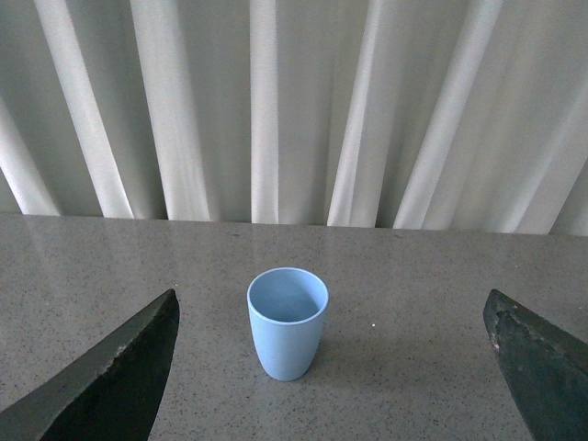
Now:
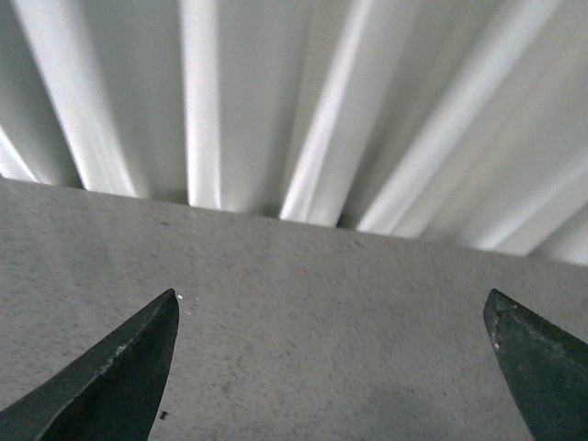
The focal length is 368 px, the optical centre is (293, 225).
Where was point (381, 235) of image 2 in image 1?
[415, 229]
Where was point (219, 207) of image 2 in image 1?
[277, 221]
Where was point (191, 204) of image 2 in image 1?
[254, 222]
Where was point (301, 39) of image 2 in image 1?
[330, 75]
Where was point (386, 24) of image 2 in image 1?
[388, 46]
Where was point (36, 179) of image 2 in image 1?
[133, 215]
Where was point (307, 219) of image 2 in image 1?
[350, 223]
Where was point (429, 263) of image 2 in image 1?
[461, 244]
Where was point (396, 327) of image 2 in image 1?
[443, 286]
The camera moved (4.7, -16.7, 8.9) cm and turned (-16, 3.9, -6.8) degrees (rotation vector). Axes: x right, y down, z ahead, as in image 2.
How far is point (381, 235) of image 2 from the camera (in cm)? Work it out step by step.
In image 1: (415, 229)
Lens distortion: small
With the camera's turn undone = (415, 229) rotated by (16, -3.9, 6.8) degrees = (396, 138)
Disparity in y = 138 - 235 = -97 px
Pixels from centre = 138 - 225 = -87 px
Depth = (focal length × move down - pixels from centre × move ahead) / disparity = (368 × (-16.7) - (-87) × 8.9) / (-97) = (-6145.6 - (-774.3)) / (-97) = -5371.3 / (-97) = 55.4 cm
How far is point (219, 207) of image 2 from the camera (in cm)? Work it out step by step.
In image 1: (277, 221)
Lens distortion: small
With the camera's turn undone = (277, 221) rotated by (16, -3.9, 6.8) degrees = (257, 111)
Disparity in y = 111 - 207 = -96 px
Pixels from centre = 111 - 225 = -114 px
Depth = (focal length × move down - pixels from centre × move ahead) / disparity = (368 × (-16.7) - (-114) × 8.9) / (-96) = (-6145.6 - (-1014.6)) / (-96) = -5131 / (-96) = 53.4 cm
